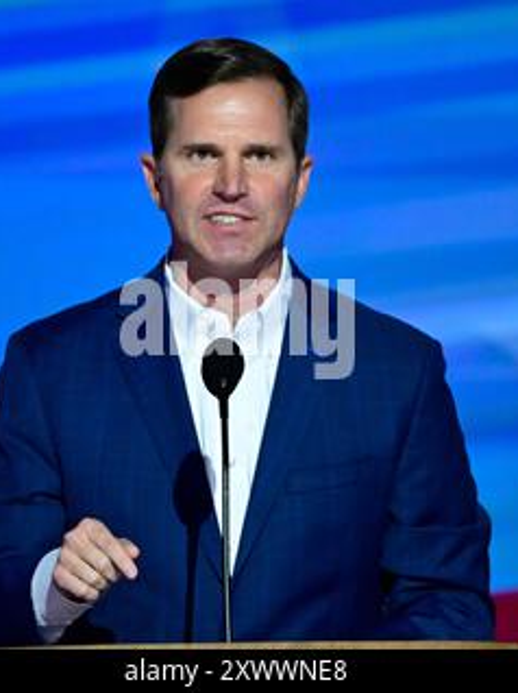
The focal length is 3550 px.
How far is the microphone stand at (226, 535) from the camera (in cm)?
509.8
